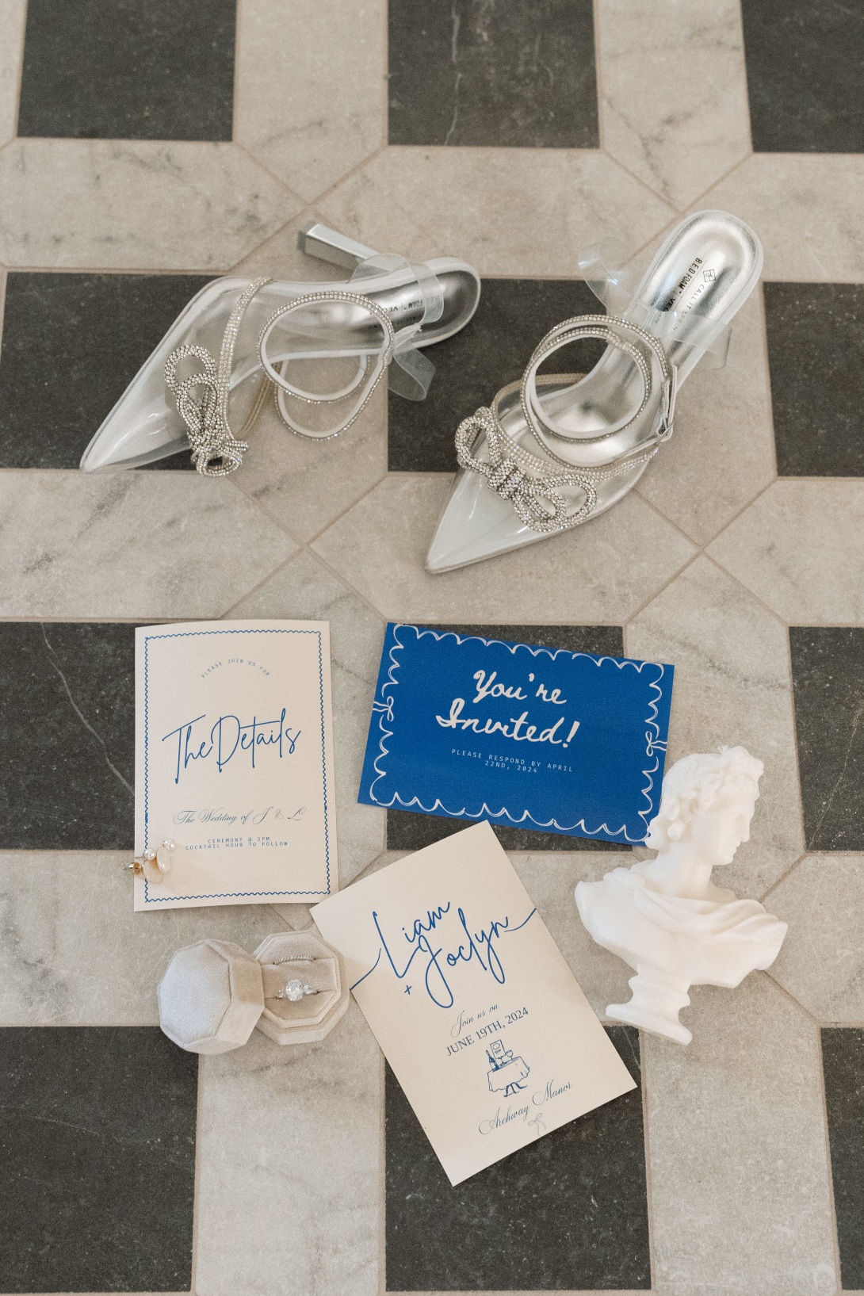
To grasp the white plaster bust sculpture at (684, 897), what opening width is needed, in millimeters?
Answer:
About 100 mm across.
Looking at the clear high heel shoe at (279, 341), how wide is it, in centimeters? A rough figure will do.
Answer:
Roughly 9 cm.
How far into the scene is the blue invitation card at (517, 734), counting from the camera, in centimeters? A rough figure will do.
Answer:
Approximately 65 cm.
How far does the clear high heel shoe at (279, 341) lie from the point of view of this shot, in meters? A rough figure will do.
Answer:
About 0.64 m.
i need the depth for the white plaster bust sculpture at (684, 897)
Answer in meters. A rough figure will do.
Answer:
Approximately 0.59 m.
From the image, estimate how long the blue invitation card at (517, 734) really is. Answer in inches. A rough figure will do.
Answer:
I'd guess 6 in.
